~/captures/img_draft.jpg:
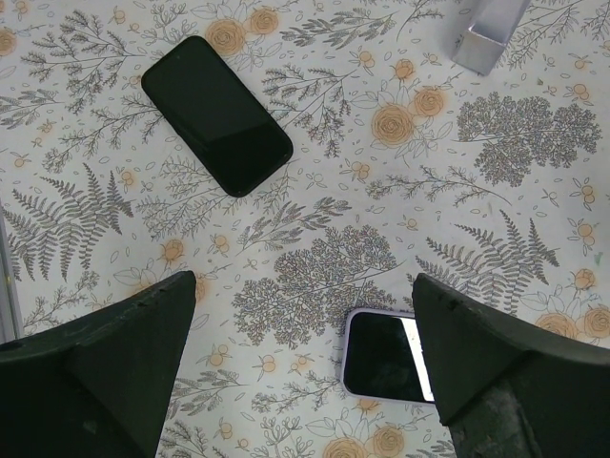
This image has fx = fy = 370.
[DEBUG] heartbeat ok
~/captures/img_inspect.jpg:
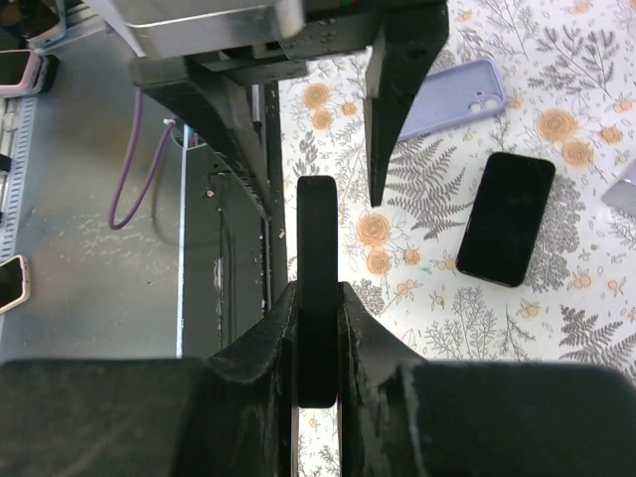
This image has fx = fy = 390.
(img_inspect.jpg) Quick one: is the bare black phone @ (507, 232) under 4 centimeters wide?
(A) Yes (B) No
B

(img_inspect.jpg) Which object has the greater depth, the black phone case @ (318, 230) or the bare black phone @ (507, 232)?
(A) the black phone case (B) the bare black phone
B

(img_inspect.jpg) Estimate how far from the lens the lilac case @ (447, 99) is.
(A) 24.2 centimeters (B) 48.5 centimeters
B

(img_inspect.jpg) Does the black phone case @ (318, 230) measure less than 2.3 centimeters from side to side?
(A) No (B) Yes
B

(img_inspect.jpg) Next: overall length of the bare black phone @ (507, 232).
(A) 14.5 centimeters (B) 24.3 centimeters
A

